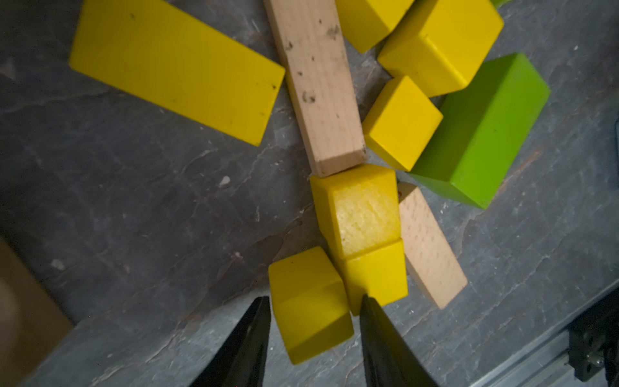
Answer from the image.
Can you tell me whether point (232, 325) or point (439, 348) is closer to the camera?
=> Point (232, 325).
How far from the camera would you say point (296, 198) is?
=> 10.6 cm.
Identify whichever of point (427, 183) and point (523, 223) lies farther from the camera.
=> Point (523, 223).
What is the depth value of point (417, 124)?
=> 10.1 cm.
So how far is point (427, 183) from point (439, 348)?
=> 12.4 cm.
